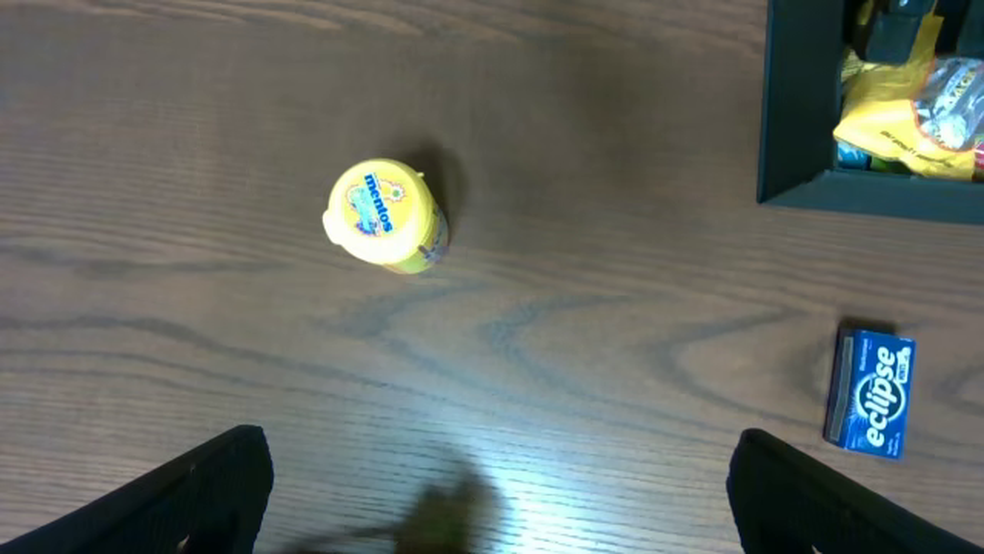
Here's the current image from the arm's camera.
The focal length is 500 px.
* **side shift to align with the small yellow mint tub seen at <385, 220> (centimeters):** 6 to the left
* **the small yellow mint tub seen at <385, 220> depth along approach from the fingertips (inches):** 7
